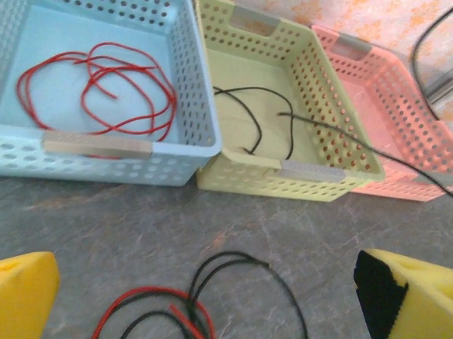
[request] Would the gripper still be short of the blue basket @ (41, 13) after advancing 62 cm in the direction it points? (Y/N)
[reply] N
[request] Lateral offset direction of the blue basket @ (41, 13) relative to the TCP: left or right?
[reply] left
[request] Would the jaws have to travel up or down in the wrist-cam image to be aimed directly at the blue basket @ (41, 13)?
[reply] up
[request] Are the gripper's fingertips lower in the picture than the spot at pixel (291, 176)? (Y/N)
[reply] Y
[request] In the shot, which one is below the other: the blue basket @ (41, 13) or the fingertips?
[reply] the fingertips
